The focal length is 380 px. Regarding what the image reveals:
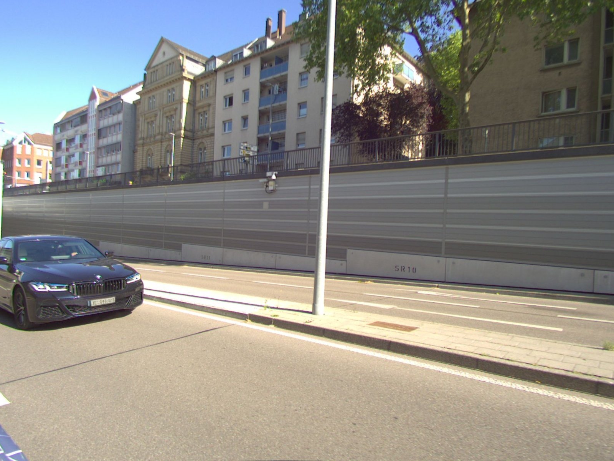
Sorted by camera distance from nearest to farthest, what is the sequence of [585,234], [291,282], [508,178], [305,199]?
[585,234]
[508,178]
[291,282]
[305,199]

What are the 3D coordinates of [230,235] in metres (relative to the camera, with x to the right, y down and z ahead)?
(-4.11, 0.28, 20.38)

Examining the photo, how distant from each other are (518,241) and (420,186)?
142 inches

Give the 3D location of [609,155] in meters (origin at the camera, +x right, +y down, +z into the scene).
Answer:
(8.14, -1.97, 10.79)

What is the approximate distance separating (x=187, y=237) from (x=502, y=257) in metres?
17.1

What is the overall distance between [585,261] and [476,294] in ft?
9.71

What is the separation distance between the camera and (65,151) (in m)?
70.3

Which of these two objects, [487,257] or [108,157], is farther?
[108,157]

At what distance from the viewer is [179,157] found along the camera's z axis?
153 ft

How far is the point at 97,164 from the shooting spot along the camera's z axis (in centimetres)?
6135

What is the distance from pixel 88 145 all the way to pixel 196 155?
91.5 ft

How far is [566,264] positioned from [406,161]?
5806mm

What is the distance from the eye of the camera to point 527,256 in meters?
11.9

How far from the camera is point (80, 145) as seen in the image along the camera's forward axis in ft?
216

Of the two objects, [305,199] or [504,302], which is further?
[305,199]

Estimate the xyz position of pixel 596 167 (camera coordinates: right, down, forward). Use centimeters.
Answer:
(795, -168, 1097)

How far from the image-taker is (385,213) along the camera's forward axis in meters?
14.9

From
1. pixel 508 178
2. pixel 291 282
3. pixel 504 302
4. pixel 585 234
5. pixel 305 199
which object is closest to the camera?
pixel 504 302

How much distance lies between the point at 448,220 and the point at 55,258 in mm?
11621

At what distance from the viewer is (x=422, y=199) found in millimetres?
13994

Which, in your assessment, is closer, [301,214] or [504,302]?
[504,302]

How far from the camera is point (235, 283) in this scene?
42.7ft

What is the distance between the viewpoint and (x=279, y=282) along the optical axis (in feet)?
44.9
